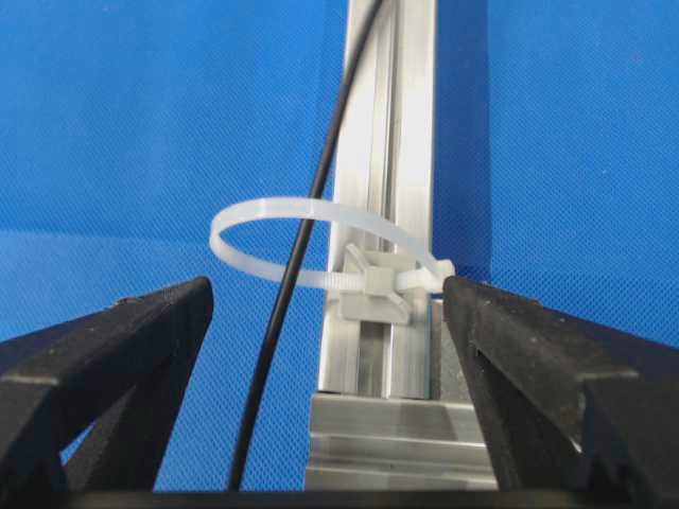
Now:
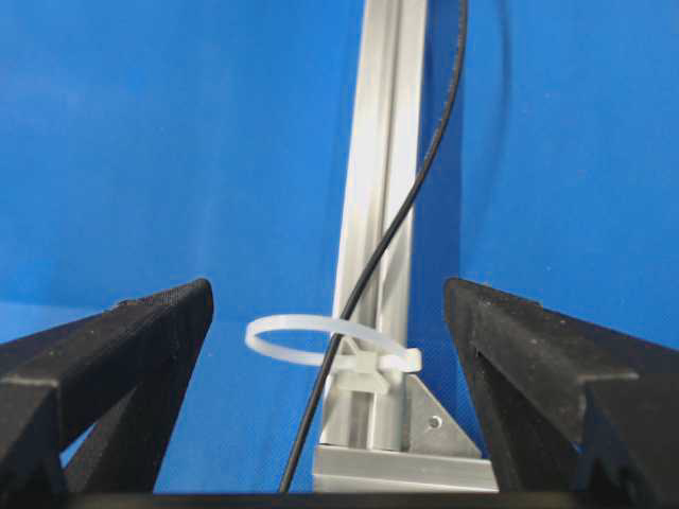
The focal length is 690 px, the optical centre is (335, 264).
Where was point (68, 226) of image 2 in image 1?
out of view
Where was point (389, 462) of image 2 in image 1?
[411, 415]
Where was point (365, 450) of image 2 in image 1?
[379, 399]
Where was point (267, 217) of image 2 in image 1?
[247, 113]
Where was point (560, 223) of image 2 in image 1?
[621, 114]
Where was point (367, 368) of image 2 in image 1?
[380, 289]
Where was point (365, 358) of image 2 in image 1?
[377, 276]
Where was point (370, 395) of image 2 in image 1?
[385, 325]
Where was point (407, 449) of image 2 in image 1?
[438, 396]
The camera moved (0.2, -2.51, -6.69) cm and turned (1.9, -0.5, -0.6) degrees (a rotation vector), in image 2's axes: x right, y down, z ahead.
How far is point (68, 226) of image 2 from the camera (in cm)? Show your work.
Match in image 1: out of view, so can't triangulate
Estimated depth ≈ 32.0 cm
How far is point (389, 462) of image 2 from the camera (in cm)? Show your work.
Match in image 1: (411, 415)
Lens distortion: small
Corrected for the turn = (411, 415) rotated by (-1.9, 0.5, 0.6) degrees = (416, 440)
Shift in x = 416 − 389 = 27 px
Pixels from centre = 416 − 335 = 81 px
Depth = (focal length × move right − pixels from centre × move ahead) / shift = (690 × 0.2 − 81 × (-6.69)) / 27 = (138 − (-541.89)) / 27 = 679.89 / 27 = 25.2 cm
